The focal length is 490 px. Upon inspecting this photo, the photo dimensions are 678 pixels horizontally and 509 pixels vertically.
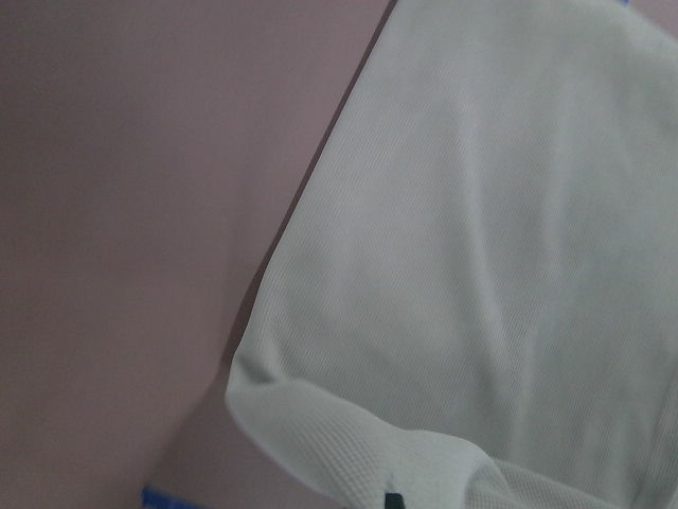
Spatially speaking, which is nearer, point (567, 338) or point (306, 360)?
point (306, 360)

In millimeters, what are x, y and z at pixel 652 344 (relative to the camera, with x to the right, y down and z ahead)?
(222, 62, 349)

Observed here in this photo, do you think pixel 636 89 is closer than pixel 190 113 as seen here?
No

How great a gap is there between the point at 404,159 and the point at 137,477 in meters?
0.245

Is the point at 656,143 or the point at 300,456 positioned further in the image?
the point at 656,143

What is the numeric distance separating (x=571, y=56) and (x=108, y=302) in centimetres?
35.0

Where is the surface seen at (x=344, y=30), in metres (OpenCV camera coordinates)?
(0.003, -0.146, 0.316)

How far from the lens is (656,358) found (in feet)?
1.146

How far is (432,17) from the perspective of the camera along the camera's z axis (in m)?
0.328

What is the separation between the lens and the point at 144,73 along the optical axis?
289mm

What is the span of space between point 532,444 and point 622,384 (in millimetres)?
80

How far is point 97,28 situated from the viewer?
28.5 centimetres

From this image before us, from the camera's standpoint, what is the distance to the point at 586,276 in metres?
0.345

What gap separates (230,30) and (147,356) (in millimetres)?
200

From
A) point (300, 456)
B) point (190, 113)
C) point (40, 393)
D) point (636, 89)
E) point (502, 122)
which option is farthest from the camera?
point (636, 89)

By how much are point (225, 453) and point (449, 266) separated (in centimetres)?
17.8

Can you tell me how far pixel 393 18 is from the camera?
32.2 centimetres

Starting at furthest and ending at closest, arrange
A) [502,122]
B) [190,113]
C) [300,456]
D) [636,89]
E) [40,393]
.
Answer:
1. [636,89]
2. [502,122]
3. [190,113]
4. [40,393]
5. [300,456]

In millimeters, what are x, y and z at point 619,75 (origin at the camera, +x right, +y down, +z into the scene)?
(207, -134, 363)

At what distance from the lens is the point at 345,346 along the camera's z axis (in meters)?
0.301

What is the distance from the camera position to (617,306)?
13.71 inches

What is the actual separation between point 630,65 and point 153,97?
339 millimetres

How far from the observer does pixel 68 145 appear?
275 mm
